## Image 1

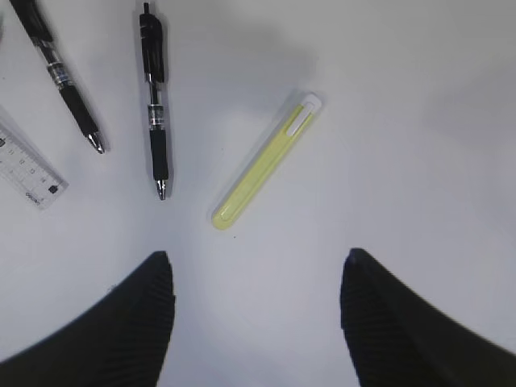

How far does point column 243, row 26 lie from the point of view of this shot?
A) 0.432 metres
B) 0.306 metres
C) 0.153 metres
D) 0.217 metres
B
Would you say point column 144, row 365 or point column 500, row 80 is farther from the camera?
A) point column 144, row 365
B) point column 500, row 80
B
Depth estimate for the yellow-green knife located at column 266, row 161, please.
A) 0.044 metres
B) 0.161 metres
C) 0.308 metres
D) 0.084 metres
C
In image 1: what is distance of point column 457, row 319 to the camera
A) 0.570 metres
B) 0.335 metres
B
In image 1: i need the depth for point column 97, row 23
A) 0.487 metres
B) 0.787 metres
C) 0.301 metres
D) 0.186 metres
C
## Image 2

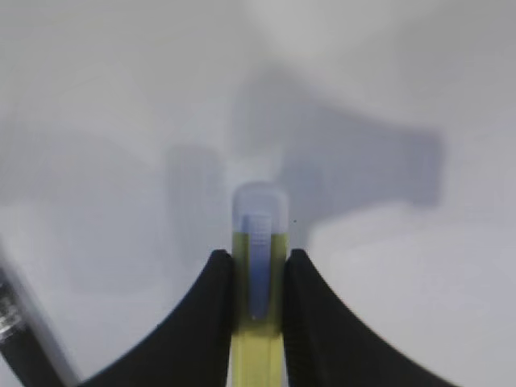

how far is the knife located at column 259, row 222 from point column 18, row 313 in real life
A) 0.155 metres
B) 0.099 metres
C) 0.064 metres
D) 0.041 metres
B
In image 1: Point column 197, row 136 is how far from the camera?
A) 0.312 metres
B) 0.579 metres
A
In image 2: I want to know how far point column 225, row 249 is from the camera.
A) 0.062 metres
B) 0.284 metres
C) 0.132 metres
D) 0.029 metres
C
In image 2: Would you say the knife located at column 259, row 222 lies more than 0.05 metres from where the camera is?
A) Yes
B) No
A
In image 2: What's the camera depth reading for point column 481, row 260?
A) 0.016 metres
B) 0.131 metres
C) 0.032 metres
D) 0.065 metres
B
